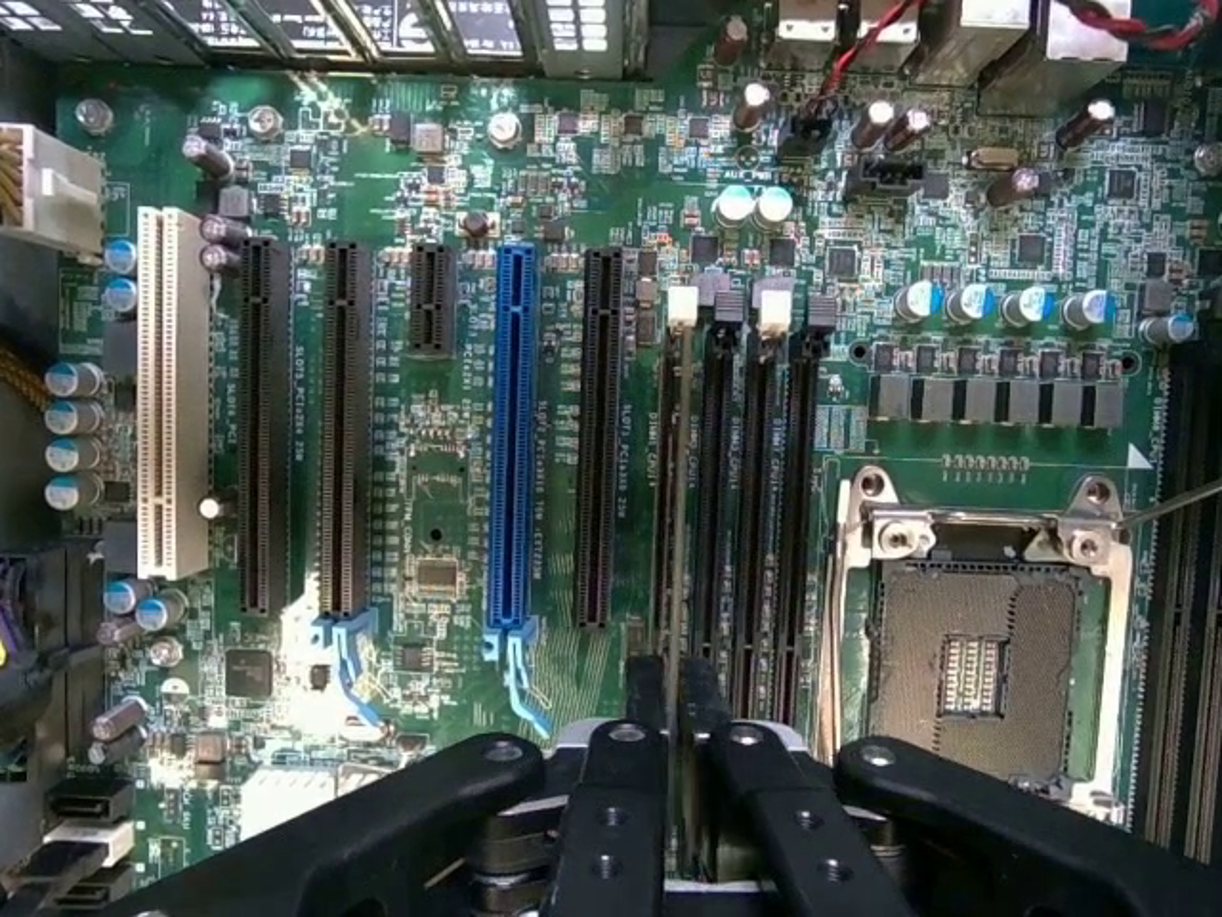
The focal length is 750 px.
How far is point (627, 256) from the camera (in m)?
0.182
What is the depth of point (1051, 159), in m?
0.180
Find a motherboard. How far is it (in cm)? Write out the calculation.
Location: (506, 390)
Edge pixels: (60, 474), (1166, 412)
Size in the image = sqrt((1166 - 60)**2 + (474 - 412)**2) = 1108 px
Real size ~ 27.3 cm
Depth = focal length * real size / size in the image = 750 * 27.3 / 1108 = 18.5 cm
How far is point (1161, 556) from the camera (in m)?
0.185
